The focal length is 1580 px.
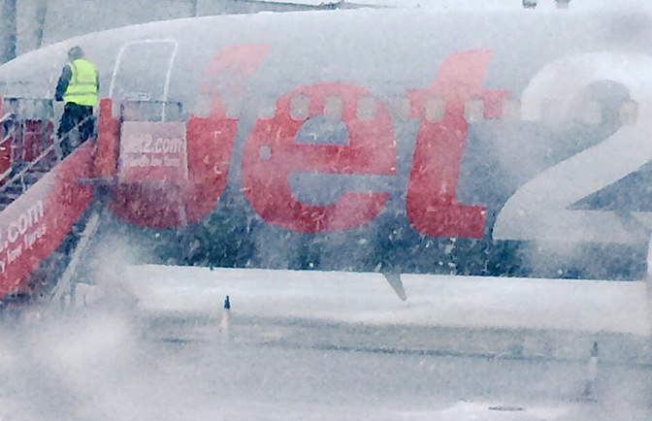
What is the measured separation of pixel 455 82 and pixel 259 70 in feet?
9.36

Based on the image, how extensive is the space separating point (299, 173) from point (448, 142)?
2088mm

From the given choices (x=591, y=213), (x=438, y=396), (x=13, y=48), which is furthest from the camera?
(x=13, y=48)

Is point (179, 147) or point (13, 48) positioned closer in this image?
point (179, 147)

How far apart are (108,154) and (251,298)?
9.55m

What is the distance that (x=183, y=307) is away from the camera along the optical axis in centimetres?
2684

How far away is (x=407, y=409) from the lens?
16.5 m

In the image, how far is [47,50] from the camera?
80.5 ft

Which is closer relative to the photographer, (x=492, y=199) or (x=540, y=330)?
(x=492, y=199)

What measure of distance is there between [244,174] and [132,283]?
25.3 ft

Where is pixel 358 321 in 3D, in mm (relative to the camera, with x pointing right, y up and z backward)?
(522, -1777, -25456)

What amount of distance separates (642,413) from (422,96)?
6.36 metres

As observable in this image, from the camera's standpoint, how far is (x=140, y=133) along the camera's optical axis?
67.7ft

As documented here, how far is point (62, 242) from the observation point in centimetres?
2012

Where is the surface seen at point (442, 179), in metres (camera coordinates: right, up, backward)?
(1.56, 0.41, -21.05)

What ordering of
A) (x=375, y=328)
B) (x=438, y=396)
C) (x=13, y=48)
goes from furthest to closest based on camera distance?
1. (x=13, y=48)
2. (x=375, y=328)
3. (x=438, y=396)

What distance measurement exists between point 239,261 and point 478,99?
160 inches

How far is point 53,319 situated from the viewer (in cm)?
2068

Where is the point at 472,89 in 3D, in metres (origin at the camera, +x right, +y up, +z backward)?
(1.97, 1.62, -21.14)

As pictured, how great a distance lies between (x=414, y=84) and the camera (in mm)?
21424

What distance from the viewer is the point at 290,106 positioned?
2176cm

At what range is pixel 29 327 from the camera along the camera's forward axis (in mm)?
20072
